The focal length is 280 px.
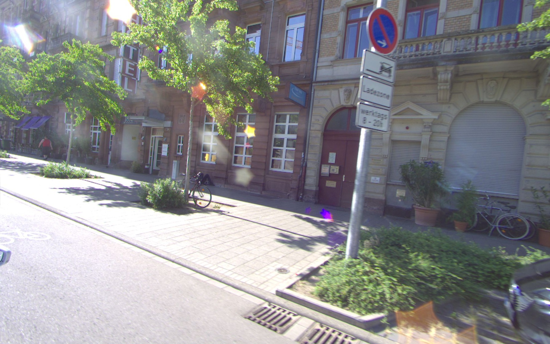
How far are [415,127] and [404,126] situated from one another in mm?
337

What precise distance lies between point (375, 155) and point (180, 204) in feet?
23.0

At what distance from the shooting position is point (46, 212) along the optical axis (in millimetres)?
6597

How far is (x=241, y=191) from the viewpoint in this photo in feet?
44.6

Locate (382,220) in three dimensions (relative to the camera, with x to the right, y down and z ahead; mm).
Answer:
(3490, 1280, 9258)

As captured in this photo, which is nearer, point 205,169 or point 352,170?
point 352,170

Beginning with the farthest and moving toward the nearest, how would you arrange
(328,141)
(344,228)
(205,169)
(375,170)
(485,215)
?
(205,169), (328,141), (375,170), (485,215), (344,228)

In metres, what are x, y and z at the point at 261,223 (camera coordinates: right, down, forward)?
(-0.39, 1.07, 7.22)

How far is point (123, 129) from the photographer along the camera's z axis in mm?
19930

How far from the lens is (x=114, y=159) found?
778 inches

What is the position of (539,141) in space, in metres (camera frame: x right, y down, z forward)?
(7.53, -1.04, 8.10)

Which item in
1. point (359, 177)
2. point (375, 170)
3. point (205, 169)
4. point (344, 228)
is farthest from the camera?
point (205, 169)

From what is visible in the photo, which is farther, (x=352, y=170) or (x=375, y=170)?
(x=352, y=170)

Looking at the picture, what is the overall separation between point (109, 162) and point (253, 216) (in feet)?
57.1

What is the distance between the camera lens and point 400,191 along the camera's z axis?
1018 cm

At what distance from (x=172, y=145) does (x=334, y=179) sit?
400 inches

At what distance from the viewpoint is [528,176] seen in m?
8.21

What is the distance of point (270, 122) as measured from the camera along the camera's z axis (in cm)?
1312

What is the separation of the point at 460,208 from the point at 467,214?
8.8 inches

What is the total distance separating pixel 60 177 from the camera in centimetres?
1215

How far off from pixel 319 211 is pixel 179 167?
390 inches

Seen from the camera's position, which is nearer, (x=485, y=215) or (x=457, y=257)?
(x=457, y=257)

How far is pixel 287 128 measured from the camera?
509 inches
